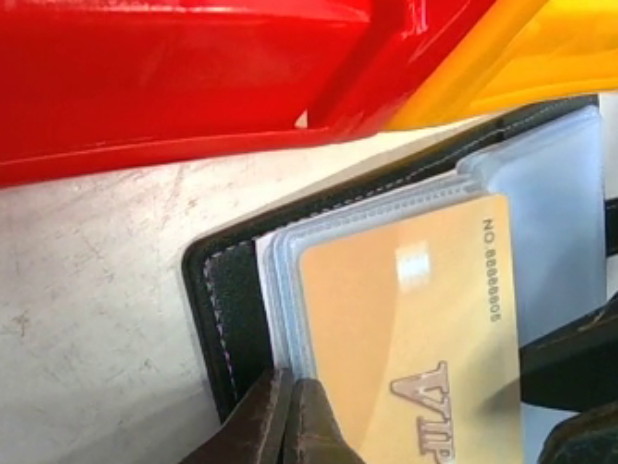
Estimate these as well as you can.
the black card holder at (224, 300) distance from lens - 5.4in
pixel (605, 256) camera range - 9.4in
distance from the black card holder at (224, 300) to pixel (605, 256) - 6.0in
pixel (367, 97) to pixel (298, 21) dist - 0.8in
